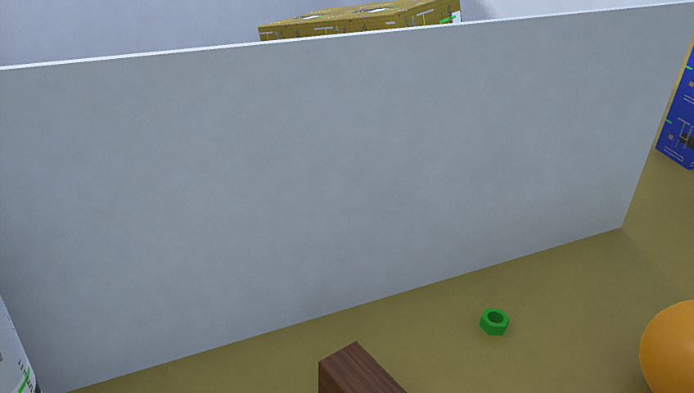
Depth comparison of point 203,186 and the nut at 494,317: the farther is the nut at 494,317.
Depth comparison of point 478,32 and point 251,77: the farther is point 478,32.
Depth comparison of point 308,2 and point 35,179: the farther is point 308,2.
